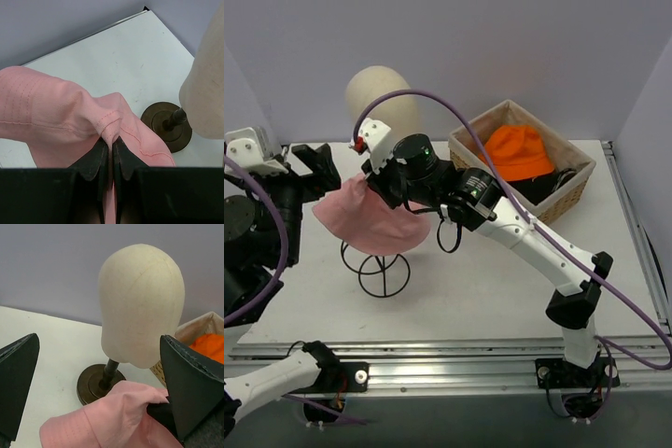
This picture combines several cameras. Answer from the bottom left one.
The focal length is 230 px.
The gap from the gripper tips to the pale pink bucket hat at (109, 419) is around 5.0 inches.
